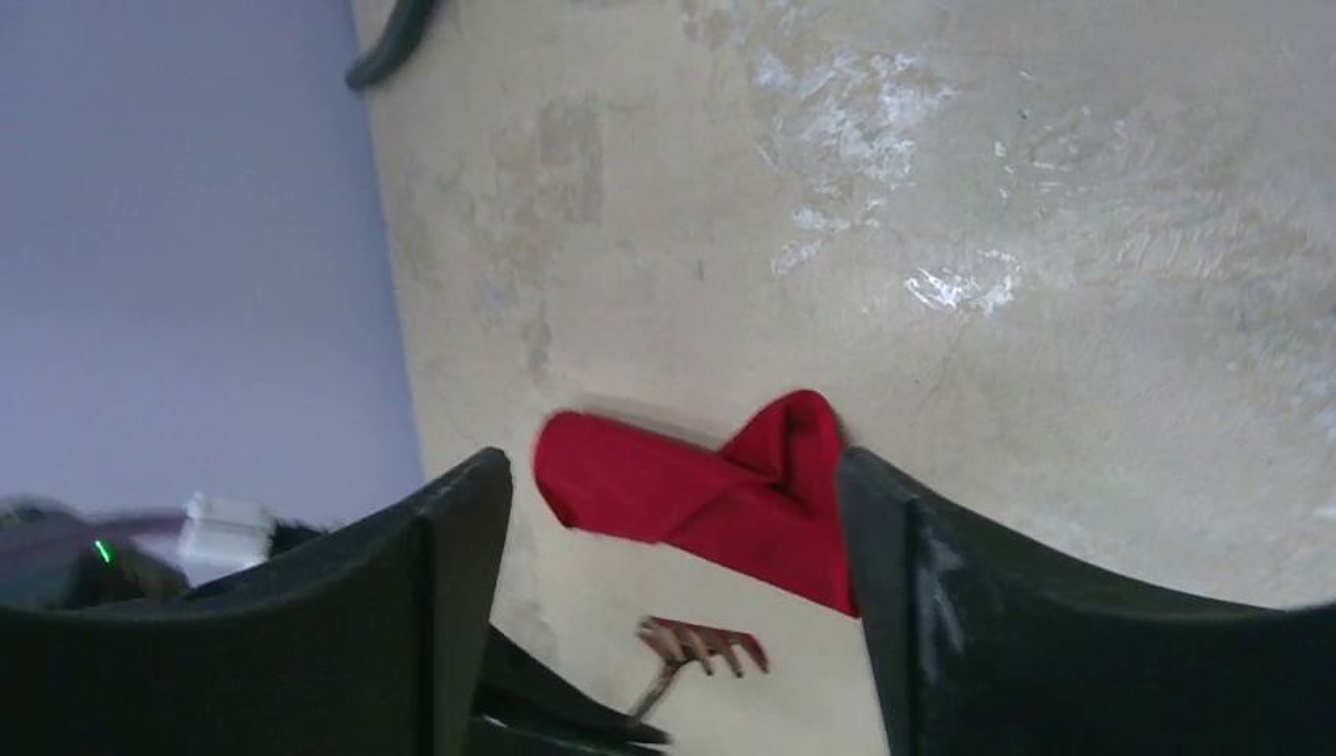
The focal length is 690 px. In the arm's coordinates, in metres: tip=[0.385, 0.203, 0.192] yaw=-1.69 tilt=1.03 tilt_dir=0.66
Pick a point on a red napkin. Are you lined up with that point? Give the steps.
Red napkin: at (734, 503)
Where the gripper would land if lowered straight down: (1026, 359)
Error right in the image: about -0.126 m
Error up in the image: about -0.092 m
Image right, in the arm's axes = (cos(yaw), sin(yaw)) = (cos(-1.69), sin(-1.69)) = (-0.119, -0.993)
Image up, in the arm's axes = (-sin(yaw), cos(yaw)) = (0.993, -0.119)
Move = error right * image right + error up * image up = -0.126 * (-0.119, -0.993) + (-0.092) * (0.993, -0.119) = (-0.076, 0.136) m
Goal = tip + move = (0.385, 0.203) + (-0.076, 0.136) = (0.309, 0.339) m
Distance to move = sqrt((-0.076)^2 + 0.136^2) = 0.156 m
Lined up (within 0.02 m)? 0.156 >= 0.02, so no
